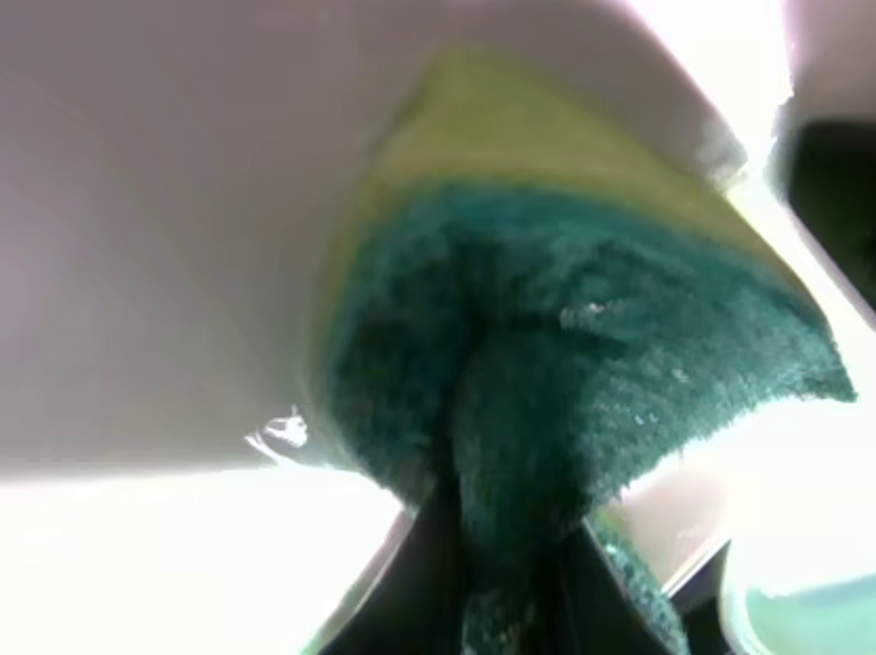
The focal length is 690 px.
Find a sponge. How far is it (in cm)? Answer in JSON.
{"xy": [564, 318], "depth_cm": 8.3}
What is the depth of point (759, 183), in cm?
10.0
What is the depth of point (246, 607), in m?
0.107
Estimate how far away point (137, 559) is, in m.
0.090
